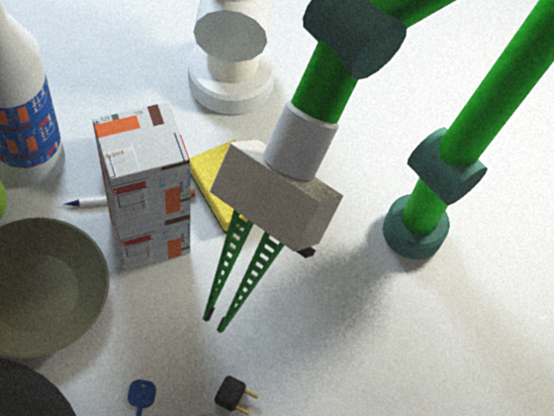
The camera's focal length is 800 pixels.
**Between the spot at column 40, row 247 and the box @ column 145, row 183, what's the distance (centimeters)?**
About 20.3 cm.

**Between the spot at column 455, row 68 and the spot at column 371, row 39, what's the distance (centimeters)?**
About 51.6 cm.

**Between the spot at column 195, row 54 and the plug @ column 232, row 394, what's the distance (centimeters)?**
About 42.1 cm.

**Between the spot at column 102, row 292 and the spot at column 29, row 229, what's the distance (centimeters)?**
About 11.4 cm.

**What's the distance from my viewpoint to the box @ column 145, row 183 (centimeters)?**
Around 72.7 cm.

